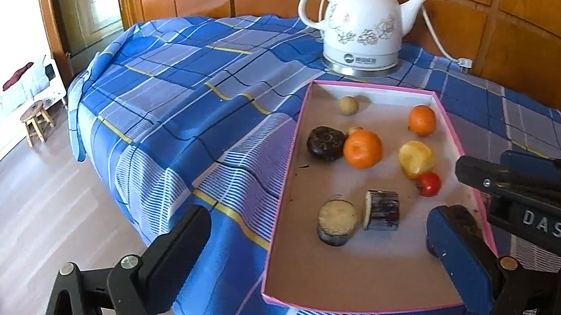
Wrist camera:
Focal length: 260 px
1. If the camera's far clipping plane were pulled steadily inward, which of the white kettle or the small red fruit at (429, 183) would get clipped first?
1. the white kettle
2. the small red fruit
1
2. If a lamp at the camera lit two equally pale objects, which would get less light, the white kettle or the dark round fruit at (323, 143)?
1. the dark round fruit
2. the white kettle
2
3. If a scanner bar swept this photo starting at its right side, which would it pass over sooner, the dark round fruit at (323, 143) or the small red fruit at (429, 183)?
1. the small red fruit
2. the dark round fruit
1
